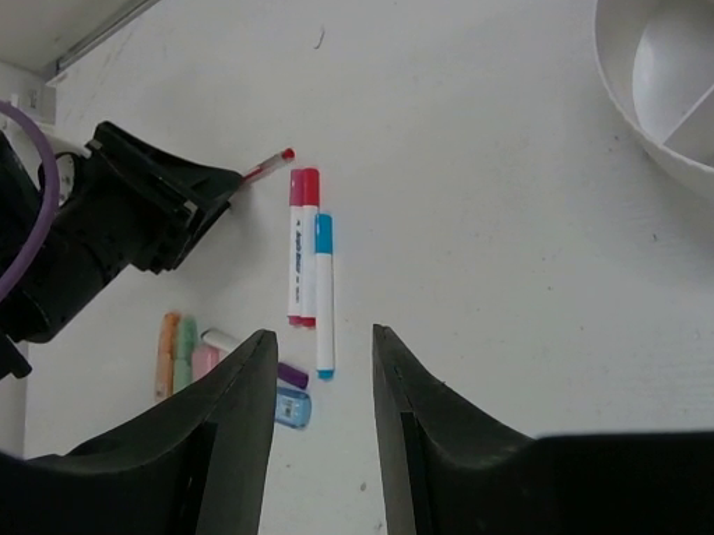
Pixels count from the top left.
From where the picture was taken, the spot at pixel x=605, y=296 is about 11.8 inches away.
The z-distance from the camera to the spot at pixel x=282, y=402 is 16.2 inches.
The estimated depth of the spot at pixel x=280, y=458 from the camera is 16.7 inches.
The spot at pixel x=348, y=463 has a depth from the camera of 15.2 inches.
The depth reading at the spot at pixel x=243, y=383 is 4.0 inches.
